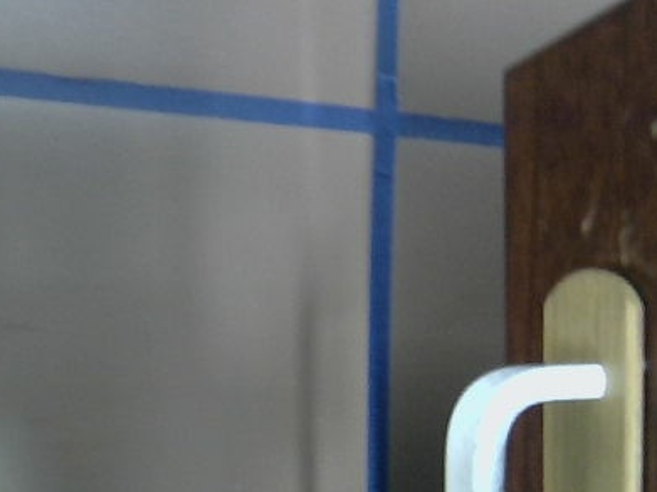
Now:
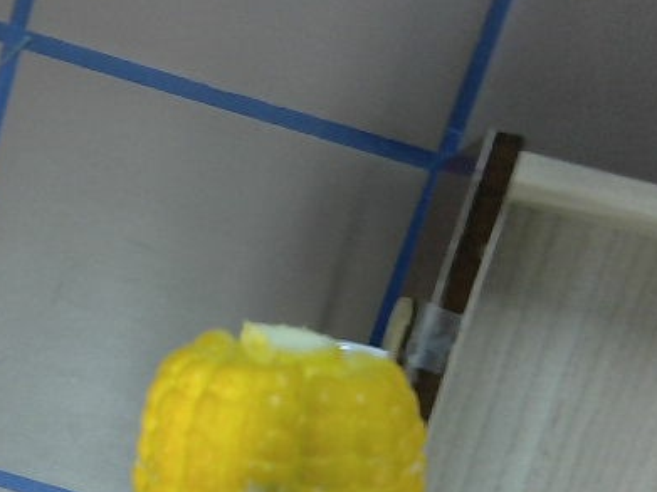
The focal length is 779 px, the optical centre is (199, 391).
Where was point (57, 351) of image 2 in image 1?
out of view
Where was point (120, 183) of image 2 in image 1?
out of view
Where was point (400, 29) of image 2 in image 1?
out of view
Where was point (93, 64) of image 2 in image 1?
out of view
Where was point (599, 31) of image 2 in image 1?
out of view
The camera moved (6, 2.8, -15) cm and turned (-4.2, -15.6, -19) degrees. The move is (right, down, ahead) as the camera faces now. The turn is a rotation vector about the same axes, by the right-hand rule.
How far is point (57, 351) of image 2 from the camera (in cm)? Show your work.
Same point in image 1: out of view, so can't triangulate
Depth by eye ~ 44.9 cm
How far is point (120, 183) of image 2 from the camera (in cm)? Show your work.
Same point in image 1: out of view, so can't triangulate
Depth by eye ~ 43.2 cm
